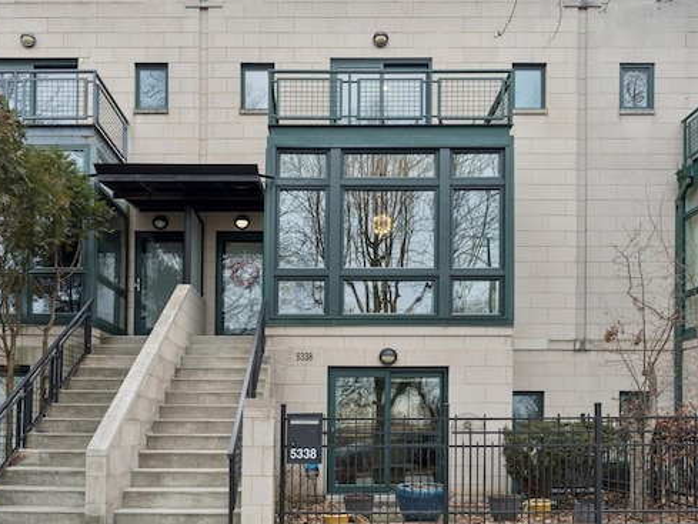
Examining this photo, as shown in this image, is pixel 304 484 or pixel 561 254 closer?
pixel 304 484

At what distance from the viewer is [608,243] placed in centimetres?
1610

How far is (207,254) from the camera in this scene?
52.7 feet

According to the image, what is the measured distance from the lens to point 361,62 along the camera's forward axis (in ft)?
54.0

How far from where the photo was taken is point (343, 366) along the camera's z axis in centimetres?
1372

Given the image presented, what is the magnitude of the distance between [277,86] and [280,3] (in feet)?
6.14

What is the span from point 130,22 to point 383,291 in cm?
734

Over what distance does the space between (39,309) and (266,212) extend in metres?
4.15

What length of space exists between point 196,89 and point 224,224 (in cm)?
265

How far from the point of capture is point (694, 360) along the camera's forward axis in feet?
50.4

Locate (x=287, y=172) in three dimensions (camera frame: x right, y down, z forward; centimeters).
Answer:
(-100, -146, 1401)

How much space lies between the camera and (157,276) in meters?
16.1

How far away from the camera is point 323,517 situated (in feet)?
34.0

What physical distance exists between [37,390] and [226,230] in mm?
5066

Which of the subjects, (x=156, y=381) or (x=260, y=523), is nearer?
(x=260, y=523)

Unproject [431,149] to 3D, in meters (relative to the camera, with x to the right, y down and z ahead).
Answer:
(1.33, -1.82, 13.97)

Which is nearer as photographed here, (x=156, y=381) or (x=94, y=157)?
(x=156, y=381)

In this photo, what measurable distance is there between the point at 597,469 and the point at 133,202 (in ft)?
30.3

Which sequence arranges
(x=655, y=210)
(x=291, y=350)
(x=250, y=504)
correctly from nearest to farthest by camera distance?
(x=250, y=504) < (x=291, y=350) < (x=655, y=210)

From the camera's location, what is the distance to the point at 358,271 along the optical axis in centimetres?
1382

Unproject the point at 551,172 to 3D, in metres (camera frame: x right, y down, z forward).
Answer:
(3.77, -1.67, 16.16)

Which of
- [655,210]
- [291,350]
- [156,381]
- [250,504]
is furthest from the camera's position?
[655,210]

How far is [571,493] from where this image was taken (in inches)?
466
